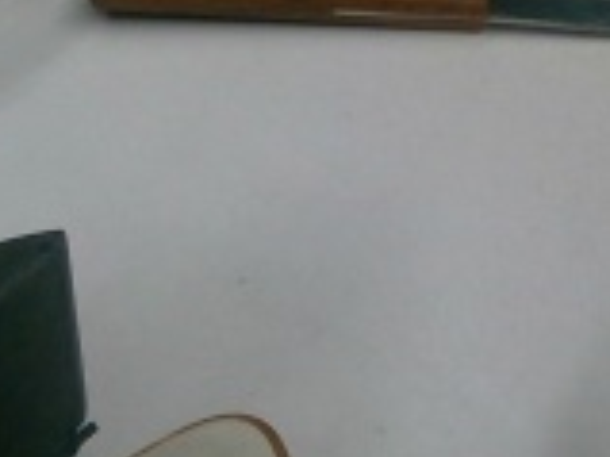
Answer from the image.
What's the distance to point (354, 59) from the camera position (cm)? About 20.7 centimetres.
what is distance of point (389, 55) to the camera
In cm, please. About 20.8 centimetres from the camera.
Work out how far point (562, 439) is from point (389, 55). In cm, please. ~10.6 centimetres
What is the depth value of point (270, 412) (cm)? I'd say 14.7 centimetres.
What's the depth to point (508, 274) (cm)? Its depth is about 16.7 centimetres.
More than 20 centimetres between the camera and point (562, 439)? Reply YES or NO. NO
